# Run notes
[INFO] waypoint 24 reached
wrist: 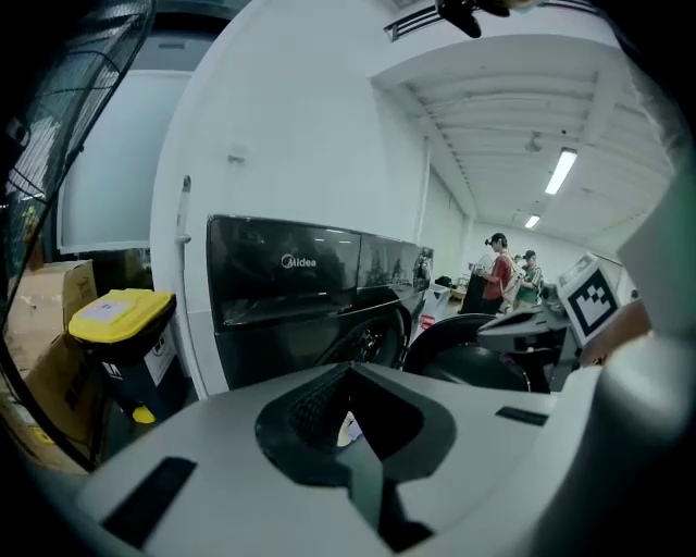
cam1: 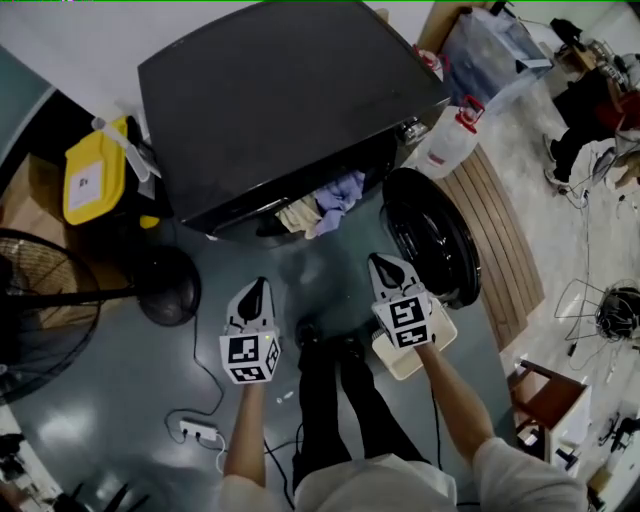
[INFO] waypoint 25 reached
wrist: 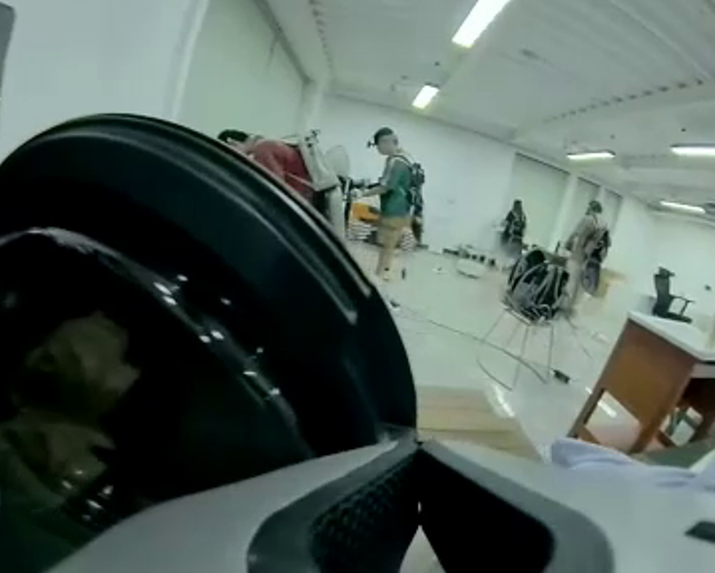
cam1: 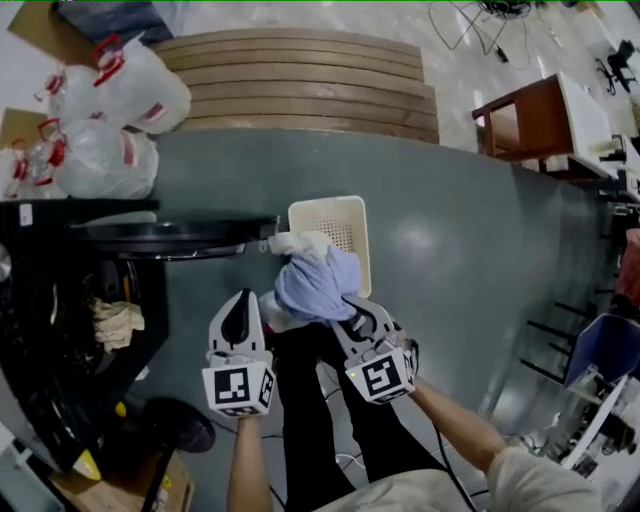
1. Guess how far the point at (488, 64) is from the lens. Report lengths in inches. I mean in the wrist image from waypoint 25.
122.1
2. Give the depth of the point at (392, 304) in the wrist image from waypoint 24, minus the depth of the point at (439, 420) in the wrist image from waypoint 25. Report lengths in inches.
-27.9
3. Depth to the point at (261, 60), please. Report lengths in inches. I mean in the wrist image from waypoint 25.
113.8
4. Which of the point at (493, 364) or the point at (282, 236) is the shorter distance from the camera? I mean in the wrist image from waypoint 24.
point at (282, 236)
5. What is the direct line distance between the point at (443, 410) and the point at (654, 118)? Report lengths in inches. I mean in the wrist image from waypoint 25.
180.5
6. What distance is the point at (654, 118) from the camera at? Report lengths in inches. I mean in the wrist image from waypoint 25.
96.6
